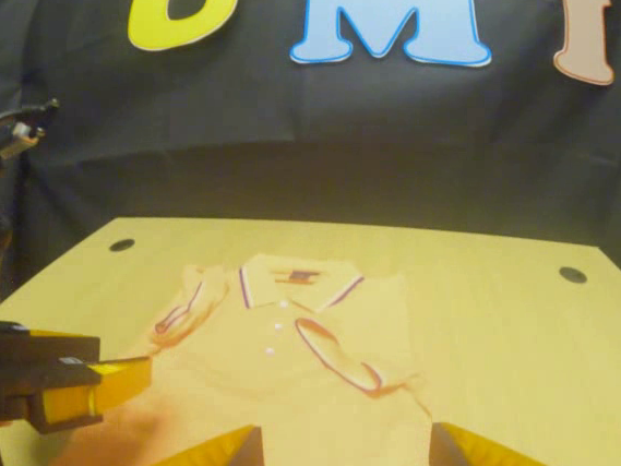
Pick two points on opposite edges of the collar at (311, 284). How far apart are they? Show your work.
Real size ≈ 15.7 cm
Edges: (240, 280), (354, 287)
Size in pixels = √((354 − 240)² + (287 − 280)²) = 114 px
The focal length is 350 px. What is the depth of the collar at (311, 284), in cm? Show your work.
Depth = focal length × real size / size in pixels = 350 × 15.7 / 114 = 48.2 cm
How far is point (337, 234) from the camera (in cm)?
62.3
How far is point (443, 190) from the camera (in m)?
0.61
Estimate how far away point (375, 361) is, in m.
0.33
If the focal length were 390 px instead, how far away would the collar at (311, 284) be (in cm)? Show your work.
Depth = focal length × real size / size in pixels = 390 × 15.7 / 114 = 53.7 cm
